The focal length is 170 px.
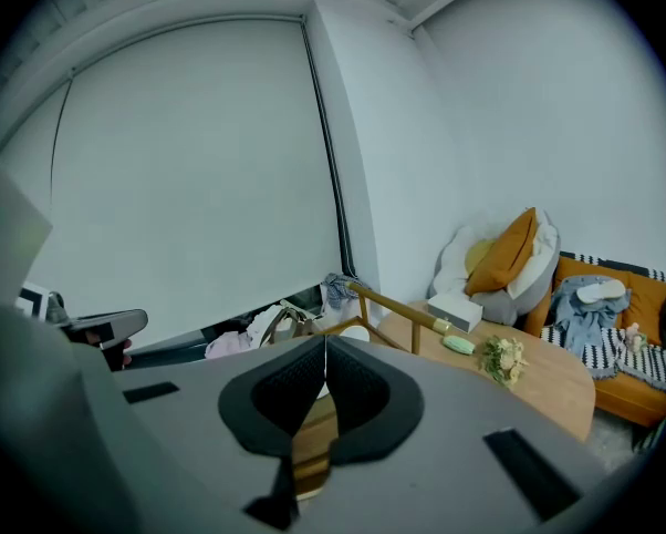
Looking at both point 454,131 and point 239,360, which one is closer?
point 239,360

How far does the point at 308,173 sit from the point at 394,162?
44.6cm

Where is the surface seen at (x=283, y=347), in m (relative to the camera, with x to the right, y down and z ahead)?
(-0.028, 0.046, 0.089)

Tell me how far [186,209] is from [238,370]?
0.83 m

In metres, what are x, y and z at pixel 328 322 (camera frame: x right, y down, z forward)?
(-0.021, 0.242, 0.706)

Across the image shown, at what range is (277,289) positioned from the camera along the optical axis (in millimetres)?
870

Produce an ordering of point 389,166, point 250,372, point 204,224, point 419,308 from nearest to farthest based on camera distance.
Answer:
point 250,372, point 204,224, point 389,166, point 419,308

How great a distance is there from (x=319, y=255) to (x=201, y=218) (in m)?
0.63

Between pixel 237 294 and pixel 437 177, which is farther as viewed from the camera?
pixel 437 177

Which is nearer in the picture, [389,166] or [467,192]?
[389,166]

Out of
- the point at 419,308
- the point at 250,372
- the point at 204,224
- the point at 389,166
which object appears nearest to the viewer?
the point at 250,372

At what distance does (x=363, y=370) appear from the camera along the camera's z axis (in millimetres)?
74

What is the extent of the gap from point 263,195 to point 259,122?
1.251 ft

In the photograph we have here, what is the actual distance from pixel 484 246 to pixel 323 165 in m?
1.10

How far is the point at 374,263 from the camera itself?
808mm

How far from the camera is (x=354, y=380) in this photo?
80mm

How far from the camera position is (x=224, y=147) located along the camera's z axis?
0.57m

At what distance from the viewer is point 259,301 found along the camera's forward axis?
0.83 meters

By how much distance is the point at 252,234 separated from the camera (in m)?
0.74

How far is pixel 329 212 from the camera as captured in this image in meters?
0.91

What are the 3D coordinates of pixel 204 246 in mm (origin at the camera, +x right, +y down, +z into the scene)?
(-585, -87, 639)

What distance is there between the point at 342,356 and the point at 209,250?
2.666 ft

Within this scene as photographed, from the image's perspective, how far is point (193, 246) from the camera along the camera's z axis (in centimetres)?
61.3
